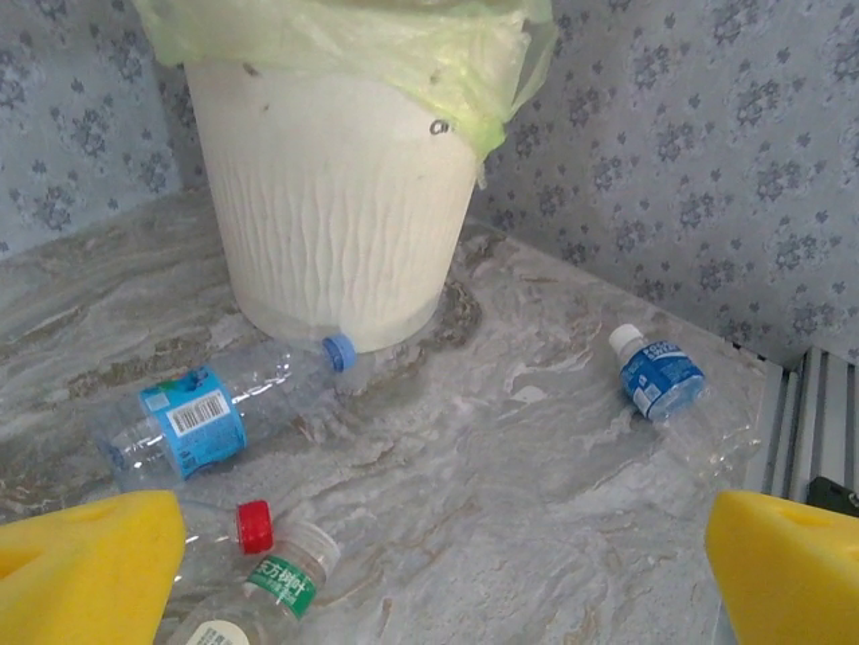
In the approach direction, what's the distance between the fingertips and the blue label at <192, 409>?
22.6 centimetres.
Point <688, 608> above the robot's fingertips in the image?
Nope.
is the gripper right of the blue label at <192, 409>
Yep.
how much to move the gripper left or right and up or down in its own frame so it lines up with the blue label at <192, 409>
Left 16.9 centimetres; down 13.4 centimetres.
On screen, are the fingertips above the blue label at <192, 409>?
Nope.
